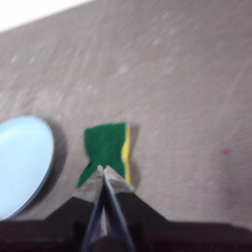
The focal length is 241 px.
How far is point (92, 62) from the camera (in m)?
0.513
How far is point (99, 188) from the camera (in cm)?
10.6
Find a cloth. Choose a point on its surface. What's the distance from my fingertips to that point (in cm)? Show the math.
Where the fingertips would meet: pixel (104, 174), depth ≈ 13.4 cm
Cloth: pixel (107, 152), depth ≈ 32.3 cm
Forward = object depth - fingertip depth = 32.3 - 13.4 = 18.9 cm
Right of the fingertips ≈ 0.5 cm
Down from the fingertips ≈ 0.7 cm
Total distance = √(forward² + right² + down²) = √(18.9² + 0.5² + 0.7²) = 18.9 cm
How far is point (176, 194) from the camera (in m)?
0.289
